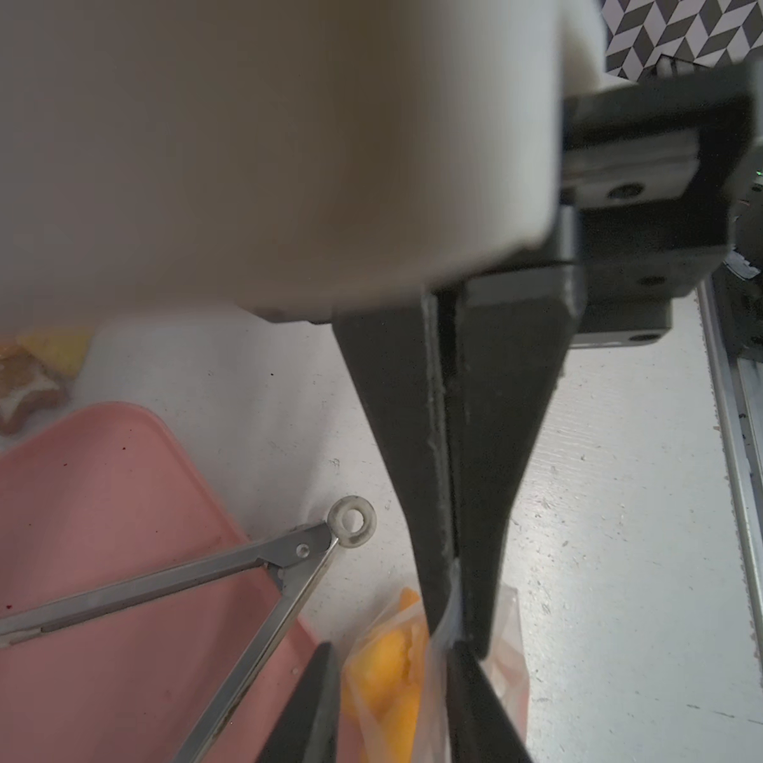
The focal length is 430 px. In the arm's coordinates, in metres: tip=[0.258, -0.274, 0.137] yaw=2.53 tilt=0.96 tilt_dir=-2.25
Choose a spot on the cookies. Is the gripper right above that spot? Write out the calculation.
Cookies: pixel (390, 661)
Where the gripper would land: (345, 646)
Gap right in the picture: about 0.018 m
Gap up in the picture: about -0.005 m
Picture right, in the arm's axes = (cos(yaw), sin(yaw)) = (cos(2.53), sin(2.53)) = (-0.819, 0.574)
Picture up, in the arm's axes = (-sin(yaw), cos(yaw)) = (-0.574, -0.819)
Move = gap right * picture right + gap up * picture up = 0.018 * (-0.819, 0.574) + (-0.005) * (-0.574, -0.819) = (-0.012, 0.014) m
Goal = tip + move = (0.258, -0.274) + (-0.012, 0.014) = (0.246, -0.260) m
Length of the move = sqrt((-0.012)^2 + 0.014^2) = 0.018 m
Lined up (within 0.02 m)? 0.018 < 0.02, so yes
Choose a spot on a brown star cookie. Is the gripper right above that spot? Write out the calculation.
Brown star cookie: pixel (20, 390)
Where the gripper would land: (345, 646)
Gap right in the picture: about -0.173 m
Gap up in the picture: about 0.111 m
Picture right, in the arm's axes = (cos(yaw), sin(yaw)) = (cos(2.53), sin(2.53)) = (-0.819, 0.574)
Picture up, in the arm's axes = (-sin(yaw), cos(yaw)) = (-0.574, -0.819)
Move = gap right * picture right + gap up * picture up = -0.173 * (-0.819, 0.574) + 0.111 * (-0.574, -0.819) = (0.078, -0.190) m
Goal = tip + move = (0.258, -0.274) + (0.078, -0.190) = (0.336, -0.464) m
Length of the move = sqrt(0.078^2 + (-0.190)^2) = 0.205 m
Lined up (within 0.02 m)? 0.205 >= 0.02, so no
